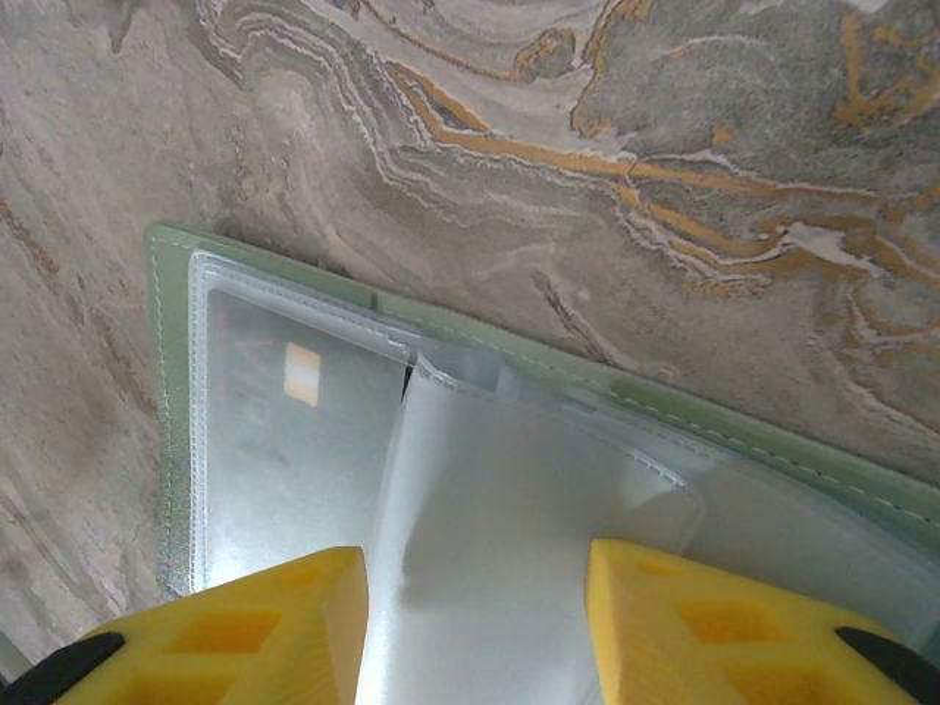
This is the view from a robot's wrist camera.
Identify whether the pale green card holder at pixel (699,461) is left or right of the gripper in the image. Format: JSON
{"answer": "right"}

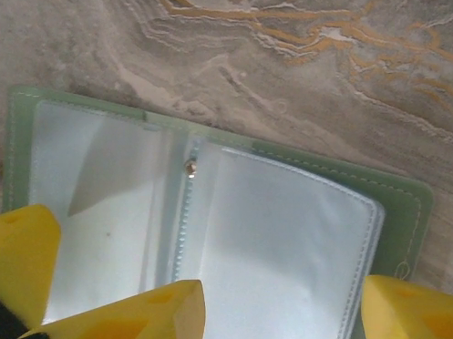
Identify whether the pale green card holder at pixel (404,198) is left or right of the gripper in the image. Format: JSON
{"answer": "right"}

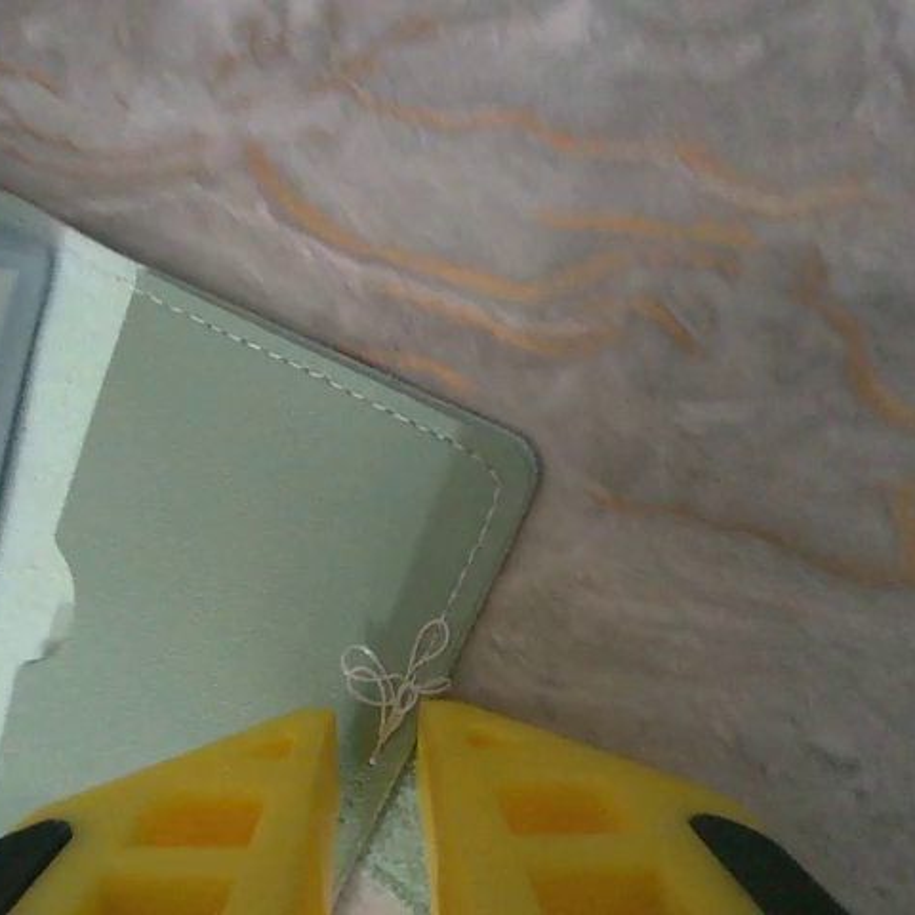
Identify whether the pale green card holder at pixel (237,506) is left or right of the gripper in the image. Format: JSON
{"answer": "left"}

